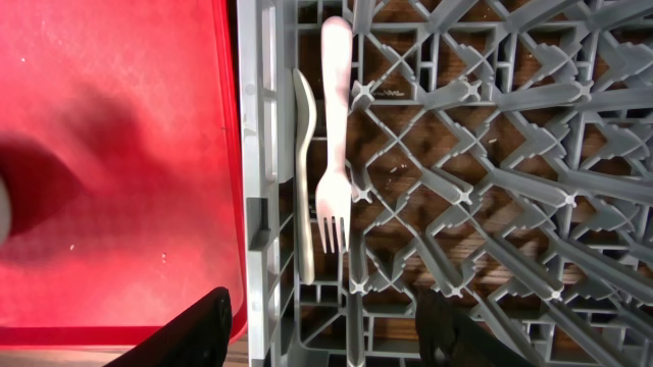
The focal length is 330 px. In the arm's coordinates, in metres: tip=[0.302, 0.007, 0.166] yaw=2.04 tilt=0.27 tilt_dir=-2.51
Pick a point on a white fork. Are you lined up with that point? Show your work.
White fork: at (334, 187)
Where the gripper would land: (333, 202)
Error right in the image ≈ 0.000 m
Error up in the image ≈ 0.011 m
Image right, in the arm's axes = (cos(yaw), sin(yaw)) = (cos(2.04), sin(2.04)) = (-0.452, 0.892)
Image up, in the arm's axes = (-sin(yaw), cos(yaw)) = (-0.892, -0.452)
Move = error right × image right + error up × image up = 0.000 × (-0.452, 0.892) + 0.011 × (-0.892, -0.452) = (-0.010, -0.005) m
Goal = tip + move = (0.302, 0.007) + (-0.010, -0.005) = (0.292, 0.002) m
Distance to move = √((-0.010)² + (-0.005)²) = 0.011 m
Lined up (within 0.02 m)? 0.011 < 0.02, so yes
